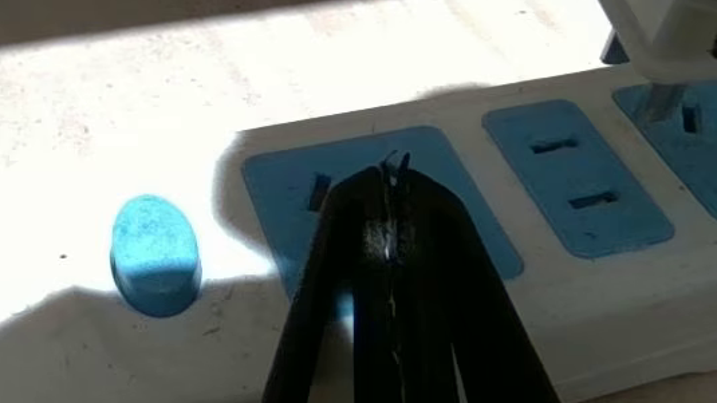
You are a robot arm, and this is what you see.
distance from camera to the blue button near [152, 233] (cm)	11.2
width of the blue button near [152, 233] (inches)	0.4
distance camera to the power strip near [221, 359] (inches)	4.2
